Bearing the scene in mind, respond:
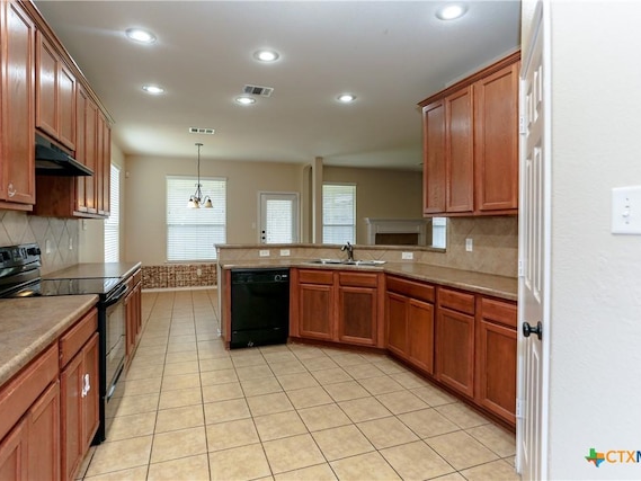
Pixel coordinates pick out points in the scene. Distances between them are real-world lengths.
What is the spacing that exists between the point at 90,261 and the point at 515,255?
15.4 feet

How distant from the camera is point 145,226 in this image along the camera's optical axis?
7.24m

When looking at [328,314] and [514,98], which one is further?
[328,314]

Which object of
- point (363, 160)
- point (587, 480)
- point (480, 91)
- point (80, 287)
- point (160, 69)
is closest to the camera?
point (587, 480)

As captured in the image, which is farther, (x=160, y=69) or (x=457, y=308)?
(x=160, y=69)

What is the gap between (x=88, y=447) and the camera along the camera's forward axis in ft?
6.18

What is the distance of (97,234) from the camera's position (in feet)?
16.4

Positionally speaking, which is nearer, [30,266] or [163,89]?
[30,266]

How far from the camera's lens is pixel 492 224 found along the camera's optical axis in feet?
9.91

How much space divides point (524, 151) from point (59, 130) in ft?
8.80

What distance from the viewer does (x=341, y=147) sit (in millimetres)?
6417

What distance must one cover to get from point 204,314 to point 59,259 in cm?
228

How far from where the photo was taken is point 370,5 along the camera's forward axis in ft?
7.50

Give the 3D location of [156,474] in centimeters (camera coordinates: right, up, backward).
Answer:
(-82, -116, -186)

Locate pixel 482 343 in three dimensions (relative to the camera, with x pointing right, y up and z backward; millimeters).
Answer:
(1047, -660, -2405)

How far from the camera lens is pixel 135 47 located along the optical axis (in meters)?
2.88

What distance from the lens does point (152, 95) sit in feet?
12.9

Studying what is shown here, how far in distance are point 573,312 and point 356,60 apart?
2671 mm

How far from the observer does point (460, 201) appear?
116 inches

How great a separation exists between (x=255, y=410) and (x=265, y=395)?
9.2 inches

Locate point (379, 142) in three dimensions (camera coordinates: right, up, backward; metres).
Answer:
(0.96, 1.60, -6.09)

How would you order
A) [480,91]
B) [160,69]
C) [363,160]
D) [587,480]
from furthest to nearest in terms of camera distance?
[363,160] > [160,69] > [480,91] > [587,480]

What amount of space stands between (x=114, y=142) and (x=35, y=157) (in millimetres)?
4444
